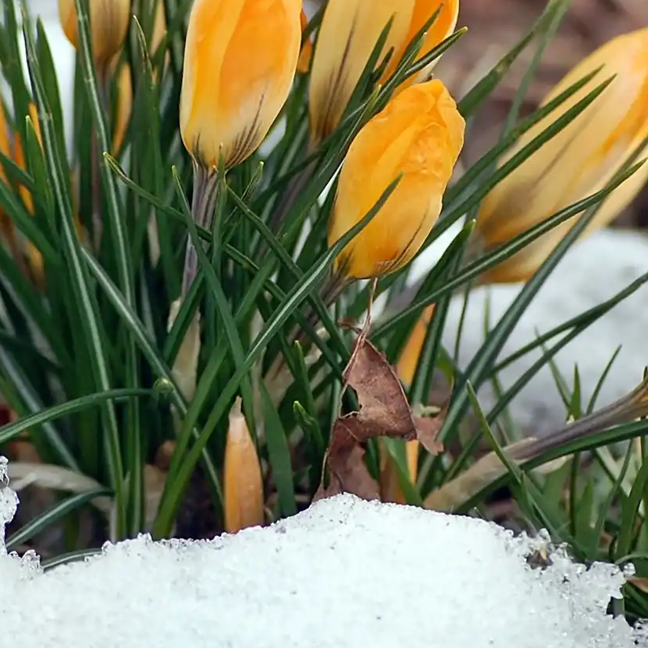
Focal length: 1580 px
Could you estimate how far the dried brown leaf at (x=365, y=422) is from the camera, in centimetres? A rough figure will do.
24
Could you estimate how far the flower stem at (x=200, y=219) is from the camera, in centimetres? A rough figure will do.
24
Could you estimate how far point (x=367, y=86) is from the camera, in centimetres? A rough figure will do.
24
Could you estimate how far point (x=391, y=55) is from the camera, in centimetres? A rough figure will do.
23
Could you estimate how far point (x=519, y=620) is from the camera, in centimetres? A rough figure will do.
22
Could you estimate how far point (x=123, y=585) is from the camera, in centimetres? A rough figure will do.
23
